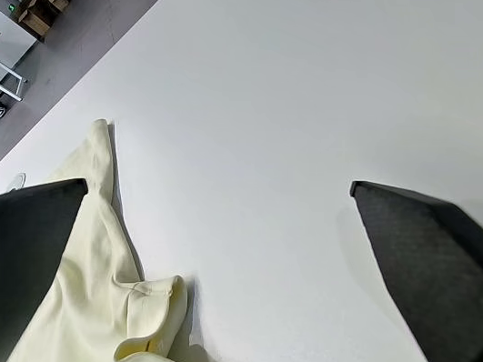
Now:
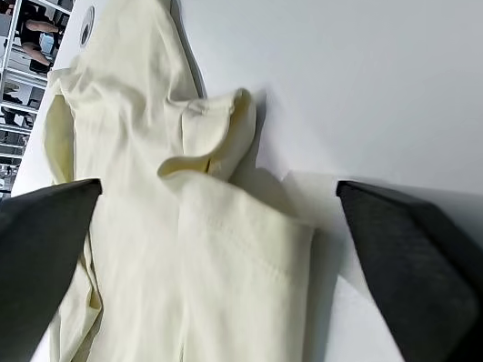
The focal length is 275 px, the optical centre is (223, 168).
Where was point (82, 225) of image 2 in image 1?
on the gripper
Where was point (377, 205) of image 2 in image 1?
on the gripper
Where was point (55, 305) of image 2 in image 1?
on the gripper
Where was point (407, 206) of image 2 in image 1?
on the gripper
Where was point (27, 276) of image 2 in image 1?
on the gripper
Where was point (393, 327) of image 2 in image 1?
on the gripper
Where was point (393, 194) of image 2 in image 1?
on the gripper
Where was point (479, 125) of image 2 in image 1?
out of view
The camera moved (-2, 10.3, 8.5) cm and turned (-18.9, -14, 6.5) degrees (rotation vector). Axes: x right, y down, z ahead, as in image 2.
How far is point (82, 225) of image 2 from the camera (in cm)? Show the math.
Match in image 1: it moves with the camera, so can't triangulate
Depth by eye ≈ 8.9 cm
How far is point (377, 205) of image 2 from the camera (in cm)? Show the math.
Match in image 1: it moves with the camera, so can't triangulate
Depth by eye ≈ 7.2 cm
